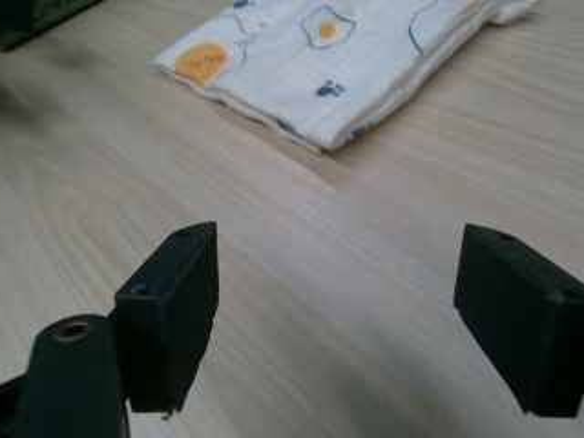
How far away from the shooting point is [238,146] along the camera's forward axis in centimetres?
19.9

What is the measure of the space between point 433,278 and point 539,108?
0.326 feet

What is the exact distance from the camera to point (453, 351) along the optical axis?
126 millimetres

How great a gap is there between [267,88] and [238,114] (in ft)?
0.077

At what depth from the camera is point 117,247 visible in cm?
17.8

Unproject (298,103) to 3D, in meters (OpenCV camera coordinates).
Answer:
(0.003, -0.055, 0.189)

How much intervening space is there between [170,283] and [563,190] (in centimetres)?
15.1

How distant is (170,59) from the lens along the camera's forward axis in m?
0.239

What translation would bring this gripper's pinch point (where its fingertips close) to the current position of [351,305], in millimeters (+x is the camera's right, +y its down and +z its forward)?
(11, 22, 30)

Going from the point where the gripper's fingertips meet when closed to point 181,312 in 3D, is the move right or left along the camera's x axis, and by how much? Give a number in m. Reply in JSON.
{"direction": "left", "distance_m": 0.031}

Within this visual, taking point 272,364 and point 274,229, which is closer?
point 272,364

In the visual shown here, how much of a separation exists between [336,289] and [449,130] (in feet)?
0.302

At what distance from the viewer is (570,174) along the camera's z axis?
0.505ft

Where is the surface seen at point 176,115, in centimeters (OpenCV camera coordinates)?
(-6.5, -5.8, 22.3)

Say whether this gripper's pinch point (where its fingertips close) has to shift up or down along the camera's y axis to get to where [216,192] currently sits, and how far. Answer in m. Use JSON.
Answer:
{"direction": "up", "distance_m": 0.021}

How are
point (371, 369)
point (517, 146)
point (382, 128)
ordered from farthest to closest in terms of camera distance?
1. point (382, 128)
2. point (517, 146)
3. point (371, 369)

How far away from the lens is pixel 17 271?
0.181 m

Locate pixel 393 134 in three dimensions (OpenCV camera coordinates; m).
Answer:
(0.047, -0.040, 0.184)

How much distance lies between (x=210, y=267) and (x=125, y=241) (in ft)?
0.343

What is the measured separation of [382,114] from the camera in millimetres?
180

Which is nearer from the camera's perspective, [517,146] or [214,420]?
[214,420]

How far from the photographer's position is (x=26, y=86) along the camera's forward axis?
274 mm

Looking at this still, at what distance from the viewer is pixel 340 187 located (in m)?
0.172

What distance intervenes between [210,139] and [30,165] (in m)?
0.107

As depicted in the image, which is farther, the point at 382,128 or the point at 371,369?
the point at 382,128

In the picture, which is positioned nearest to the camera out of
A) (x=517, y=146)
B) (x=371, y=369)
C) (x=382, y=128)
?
(x=371, y=369)

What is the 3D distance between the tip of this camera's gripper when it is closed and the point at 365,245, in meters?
0.046
